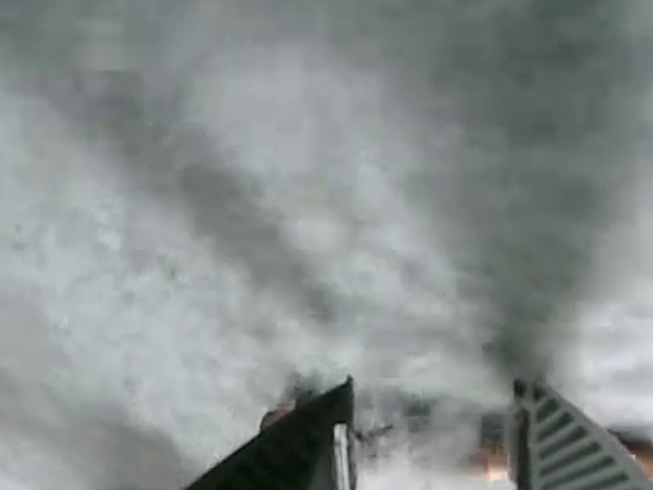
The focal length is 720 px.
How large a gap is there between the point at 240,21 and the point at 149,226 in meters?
0.045

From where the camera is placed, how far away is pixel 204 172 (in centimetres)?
10.3

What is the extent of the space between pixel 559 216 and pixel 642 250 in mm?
11

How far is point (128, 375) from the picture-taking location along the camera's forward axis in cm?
15.9

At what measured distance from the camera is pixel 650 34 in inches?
2.67

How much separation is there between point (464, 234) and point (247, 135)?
3.1 centimetres

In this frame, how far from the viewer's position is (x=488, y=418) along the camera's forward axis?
0.129 metres

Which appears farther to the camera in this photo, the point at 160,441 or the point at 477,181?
the point at 160,441

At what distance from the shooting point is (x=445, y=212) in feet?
0.307

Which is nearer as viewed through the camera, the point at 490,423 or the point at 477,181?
the point at 477,181

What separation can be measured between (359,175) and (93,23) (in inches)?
1.41

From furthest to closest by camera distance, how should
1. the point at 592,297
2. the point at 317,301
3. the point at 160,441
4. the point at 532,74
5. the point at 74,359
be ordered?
the point at 160,441 > the point at 74,359 > the point at 317,301 > the point at 592,297 > the point at 532,74

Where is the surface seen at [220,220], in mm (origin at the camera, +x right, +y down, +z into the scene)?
(-16, -4, 110)

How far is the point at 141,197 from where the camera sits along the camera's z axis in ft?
0.365

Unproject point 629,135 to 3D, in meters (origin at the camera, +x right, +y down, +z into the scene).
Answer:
(0.032, -0.012, 0.077)

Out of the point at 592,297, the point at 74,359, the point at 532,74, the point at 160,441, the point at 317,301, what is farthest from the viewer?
the point at 160,441

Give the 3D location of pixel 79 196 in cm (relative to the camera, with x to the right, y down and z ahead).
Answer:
(-3.8, -0.7, 11.6)

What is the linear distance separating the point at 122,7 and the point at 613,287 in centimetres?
7.0

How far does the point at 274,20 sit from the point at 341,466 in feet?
0.239

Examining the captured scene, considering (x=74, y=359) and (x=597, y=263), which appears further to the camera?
(x=74, y=359)

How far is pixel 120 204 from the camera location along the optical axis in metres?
0.114

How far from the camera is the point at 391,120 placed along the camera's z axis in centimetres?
8.5

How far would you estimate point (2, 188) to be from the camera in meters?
0.121
